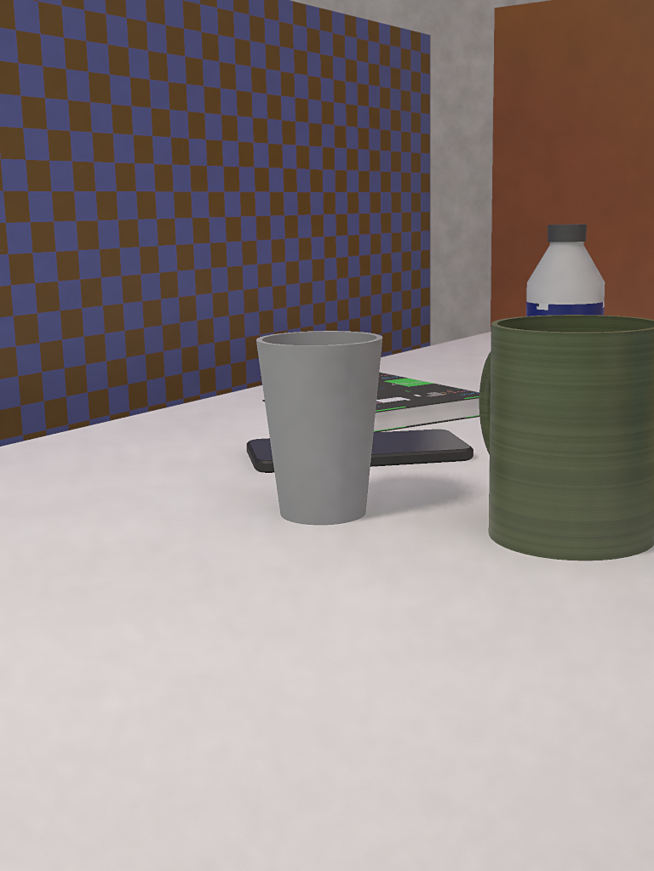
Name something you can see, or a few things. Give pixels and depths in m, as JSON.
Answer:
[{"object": "mug", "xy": [570, 435], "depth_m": 0.489}]

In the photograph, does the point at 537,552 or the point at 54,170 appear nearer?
the point at 537,552

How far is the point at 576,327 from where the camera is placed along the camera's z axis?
556mm

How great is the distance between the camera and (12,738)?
13.43 inches

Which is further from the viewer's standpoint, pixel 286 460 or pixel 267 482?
pixel 267 482

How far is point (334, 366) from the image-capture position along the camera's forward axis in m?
0.539

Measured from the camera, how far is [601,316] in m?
0.550

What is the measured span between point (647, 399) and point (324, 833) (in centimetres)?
28.4

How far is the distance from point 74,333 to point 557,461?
595 millimetres

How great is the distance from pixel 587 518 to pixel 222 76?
2.519 ft

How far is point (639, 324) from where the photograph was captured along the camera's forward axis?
53.3 centimetres

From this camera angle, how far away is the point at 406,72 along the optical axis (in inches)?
55.03

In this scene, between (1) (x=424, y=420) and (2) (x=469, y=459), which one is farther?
(1) (x=424, y=420)

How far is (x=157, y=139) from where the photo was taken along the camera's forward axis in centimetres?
103.4

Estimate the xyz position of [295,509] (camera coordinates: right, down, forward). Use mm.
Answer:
(-17, 39, 567)

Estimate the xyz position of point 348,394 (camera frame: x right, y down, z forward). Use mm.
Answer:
(11, -21, 547)

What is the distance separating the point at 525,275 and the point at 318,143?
33.7 centimetres

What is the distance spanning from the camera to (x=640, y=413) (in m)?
0.492
